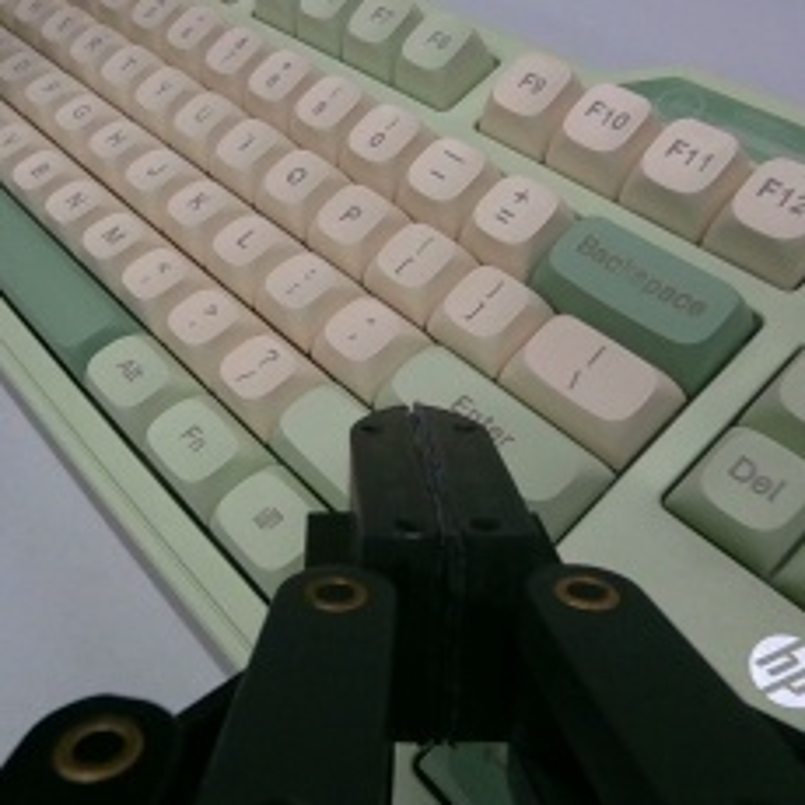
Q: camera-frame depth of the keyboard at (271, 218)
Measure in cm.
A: Approx. 17.3 cm
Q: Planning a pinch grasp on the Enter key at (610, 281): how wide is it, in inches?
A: Approx. 0.7 in
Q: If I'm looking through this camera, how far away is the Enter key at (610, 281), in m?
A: Approx. 0.134 m
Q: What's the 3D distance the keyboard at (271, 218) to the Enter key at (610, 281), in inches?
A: Approx. 3.1 in
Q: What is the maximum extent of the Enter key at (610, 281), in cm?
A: Approx. 3.6 cm
